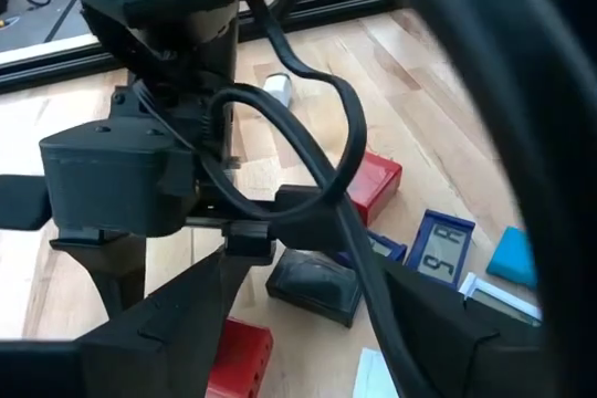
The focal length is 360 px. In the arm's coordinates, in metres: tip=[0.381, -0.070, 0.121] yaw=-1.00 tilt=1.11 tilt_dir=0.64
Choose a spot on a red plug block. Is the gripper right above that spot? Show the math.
Red plug block: pixel (373, 188)
Going straight down, the gripper lands at: (314, 395)
Error right in the image ≈ 0.059 m
Error up in the image ≈ 0.136 m
Image right, in the arm's axes = (cos(yaw), sin(yaw)) = (cos(-1.00), sin(-1.00)) = (0.540, -0.841)
Image up, in the arm's axes = (-sin(yaw), cos(yaw)) = (0.841, 0.540)
Move = error right × image right + error up × image up = 0.059 × (0.540, -0.841) + 0.136 × (0.841, 0.540) = (0.146, 0.024) m
Target = tip + move = (0.381, -0.070) + (0.146, 0.024) = (0.527, -0.046) m
Length of the move = √(0.146² + 0.024²) = 0.148 m
Lined up (within 0.02 m)? 0.148 ≥ 0.02, so no
